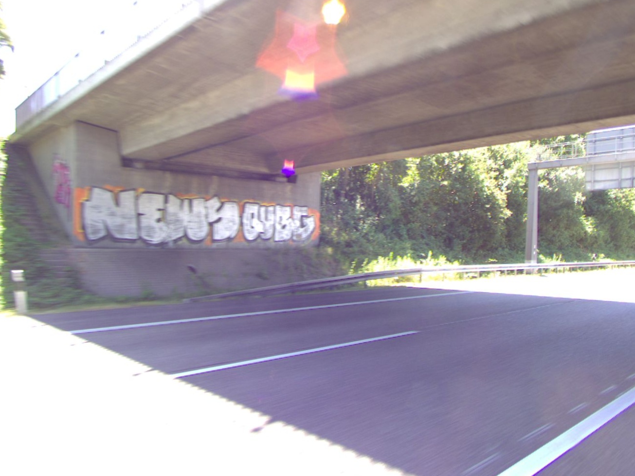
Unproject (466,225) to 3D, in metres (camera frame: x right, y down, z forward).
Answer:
(10.38, -0.80, 35.05)

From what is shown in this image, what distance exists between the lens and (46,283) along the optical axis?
13577 mm

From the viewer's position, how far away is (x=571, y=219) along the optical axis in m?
49.0

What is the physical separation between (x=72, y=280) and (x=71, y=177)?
5.01 m

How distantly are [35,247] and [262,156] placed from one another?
1204 centimetres

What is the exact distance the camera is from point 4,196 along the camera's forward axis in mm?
18132

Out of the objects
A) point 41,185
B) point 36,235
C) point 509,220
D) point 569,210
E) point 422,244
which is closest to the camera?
point 36,235

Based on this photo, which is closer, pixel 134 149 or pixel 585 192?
pixel 134 149

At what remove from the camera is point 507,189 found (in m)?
35.6

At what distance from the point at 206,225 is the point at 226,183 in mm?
2265

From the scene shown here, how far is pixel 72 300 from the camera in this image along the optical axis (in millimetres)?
13294

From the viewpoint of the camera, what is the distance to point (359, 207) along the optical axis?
33.2 m

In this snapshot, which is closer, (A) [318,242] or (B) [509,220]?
(A) [318,242]

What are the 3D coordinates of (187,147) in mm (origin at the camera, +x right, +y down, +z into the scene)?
(-4966, -3324, 18122)

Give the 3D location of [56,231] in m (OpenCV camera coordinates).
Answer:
(-10.23, -0.26, 18.13)

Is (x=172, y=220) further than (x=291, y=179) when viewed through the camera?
No

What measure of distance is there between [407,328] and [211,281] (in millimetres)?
11064

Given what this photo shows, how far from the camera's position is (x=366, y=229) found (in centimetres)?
3004

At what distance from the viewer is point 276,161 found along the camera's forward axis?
24.5m

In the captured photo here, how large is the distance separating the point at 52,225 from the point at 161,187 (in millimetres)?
4578

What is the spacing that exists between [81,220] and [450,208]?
24633mm

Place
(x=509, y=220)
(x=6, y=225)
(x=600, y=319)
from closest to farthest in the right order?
1. (x=600, y=319)
2. (x=6, y=225)
3. (x=509, y=220)

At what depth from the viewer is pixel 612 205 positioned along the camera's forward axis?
55.1 meters
